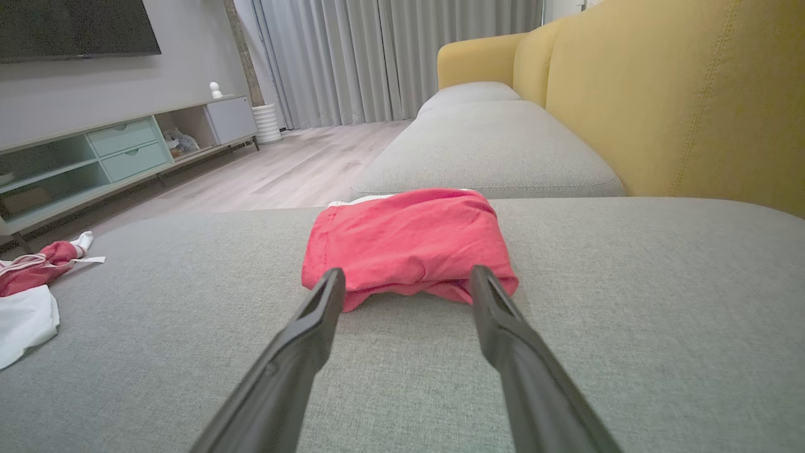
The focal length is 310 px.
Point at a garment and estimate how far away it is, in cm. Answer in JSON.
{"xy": [406, 241], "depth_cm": 24.3}
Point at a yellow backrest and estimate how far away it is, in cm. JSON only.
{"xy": [675, 90], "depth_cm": 46.3}
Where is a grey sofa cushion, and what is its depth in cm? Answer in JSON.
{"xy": [493, 146], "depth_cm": 69.0}
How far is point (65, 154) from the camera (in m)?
1.653
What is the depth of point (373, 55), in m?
3.234
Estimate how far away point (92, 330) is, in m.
0.273
